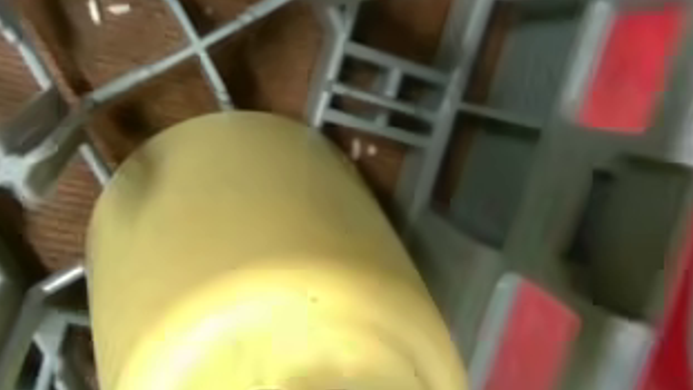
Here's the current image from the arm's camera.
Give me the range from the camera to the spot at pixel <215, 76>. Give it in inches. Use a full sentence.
Seen from the camera, the spot at pixel <215, 76> lies at a depth of 6.6 in.
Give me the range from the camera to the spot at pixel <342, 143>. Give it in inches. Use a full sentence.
Seen from the camera, the spot at pixel <342, 143> lies at a depth of 8.2 in.
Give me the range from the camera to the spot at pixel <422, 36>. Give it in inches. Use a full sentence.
Seen from the camera, the spot at pixel <422, 36> lies at a depth of 8.3 in.
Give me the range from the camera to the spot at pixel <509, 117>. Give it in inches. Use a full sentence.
Seen from the camera, the spot at pixel <509, 117> lies at a depth of 7.1 in.
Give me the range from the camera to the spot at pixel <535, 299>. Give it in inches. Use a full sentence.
Seen from the camera, the spot at pixel <535, 299> lies at a depth of 9.5 in.
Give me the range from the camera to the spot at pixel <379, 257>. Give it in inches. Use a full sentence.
Seen from the camera, the spot at pixel <379, 257> lies at a depth of 4.6 in.
